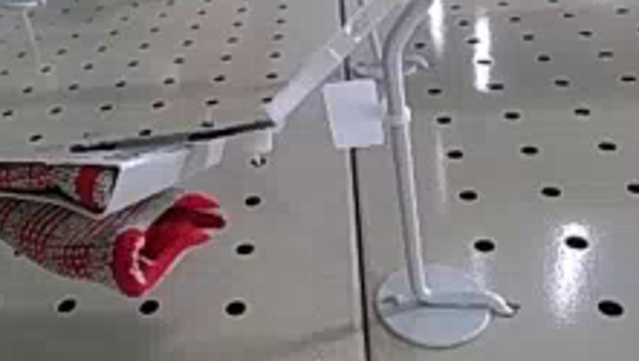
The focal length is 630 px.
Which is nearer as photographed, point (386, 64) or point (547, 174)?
point (386, 64)

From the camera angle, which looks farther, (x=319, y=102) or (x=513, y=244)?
(x=319, y=102)

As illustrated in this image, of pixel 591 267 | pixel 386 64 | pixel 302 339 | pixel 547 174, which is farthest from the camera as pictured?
pixel 547 174

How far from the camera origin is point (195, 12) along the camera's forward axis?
444mm

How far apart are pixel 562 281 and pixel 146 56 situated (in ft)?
0.897

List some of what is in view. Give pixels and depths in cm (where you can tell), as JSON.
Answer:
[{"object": "knitted cuffs", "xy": [93, 235]}, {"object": "white hook", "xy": [409, 168], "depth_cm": 17.0}]

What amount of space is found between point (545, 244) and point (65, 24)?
1.203 feet

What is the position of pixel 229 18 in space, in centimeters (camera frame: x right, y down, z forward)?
(-6.3, -11.2, 42.7)

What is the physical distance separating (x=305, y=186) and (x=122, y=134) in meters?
0.103

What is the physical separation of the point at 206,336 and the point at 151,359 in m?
0.018

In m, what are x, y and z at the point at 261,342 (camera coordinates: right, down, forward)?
(-0.018, 0.049, 0.191)

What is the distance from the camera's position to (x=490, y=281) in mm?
210

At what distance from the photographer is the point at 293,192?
10.02 inches

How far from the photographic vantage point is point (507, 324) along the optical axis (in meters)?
0.194

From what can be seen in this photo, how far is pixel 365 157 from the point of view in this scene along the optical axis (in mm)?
272

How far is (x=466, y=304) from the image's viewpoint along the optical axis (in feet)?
0.651

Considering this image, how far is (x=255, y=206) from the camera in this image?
0.815 ft

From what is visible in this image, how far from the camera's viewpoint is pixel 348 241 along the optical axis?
0.229m
